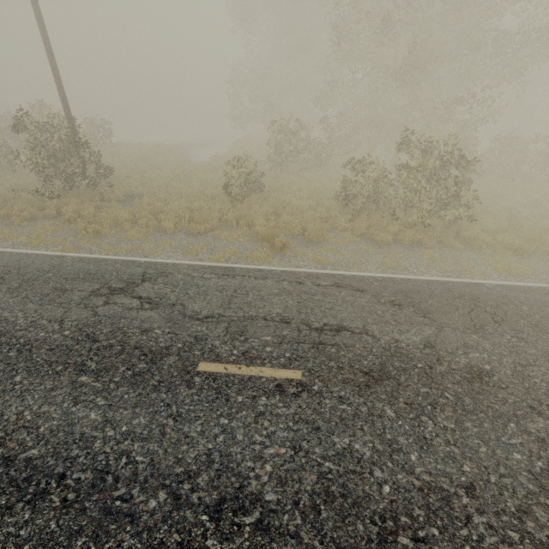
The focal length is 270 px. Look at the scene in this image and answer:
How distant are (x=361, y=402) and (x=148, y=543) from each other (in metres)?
3.08

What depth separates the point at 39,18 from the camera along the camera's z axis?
33.5 feet

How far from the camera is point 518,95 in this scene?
1464cm

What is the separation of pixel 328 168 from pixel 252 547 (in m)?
19.4

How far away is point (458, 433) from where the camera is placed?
3.86 m

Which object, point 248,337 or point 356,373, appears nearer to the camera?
point 356,373

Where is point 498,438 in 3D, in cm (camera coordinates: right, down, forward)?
(312, 228, 381)

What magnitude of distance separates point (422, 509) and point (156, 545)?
9.62 feet

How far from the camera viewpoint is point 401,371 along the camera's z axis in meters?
4.73

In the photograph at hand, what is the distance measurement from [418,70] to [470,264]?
12902mm

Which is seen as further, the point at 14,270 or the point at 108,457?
the point at 14,270

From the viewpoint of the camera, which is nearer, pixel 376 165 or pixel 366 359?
pixel 366 359

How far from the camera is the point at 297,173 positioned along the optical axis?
17.7 meters

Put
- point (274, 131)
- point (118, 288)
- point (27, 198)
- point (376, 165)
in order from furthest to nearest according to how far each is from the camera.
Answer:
point (274, 131) > point (27, 198) > point (376, 165) > point (118, 288)

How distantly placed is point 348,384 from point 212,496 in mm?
2442

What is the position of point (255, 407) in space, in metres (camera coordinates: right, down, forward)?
(-0.29, 1.98, 4.11)

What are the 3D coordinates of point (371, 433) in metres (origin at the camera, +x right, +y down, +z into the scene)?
(1.36, 2.22, 3.83)

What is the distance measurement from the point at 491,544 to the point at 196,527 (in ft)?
10.3

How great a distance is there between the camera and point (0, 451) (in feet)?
11.5

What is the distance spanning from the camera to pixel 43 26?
34.0 feet

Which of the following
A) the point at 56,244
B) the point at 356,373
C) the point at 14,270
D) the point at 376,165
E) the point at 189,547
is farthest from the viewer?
the point at 376,165

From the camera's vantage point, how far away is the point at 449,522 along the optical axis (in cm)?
305

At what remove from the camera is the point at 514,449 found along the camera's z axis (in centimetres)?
371
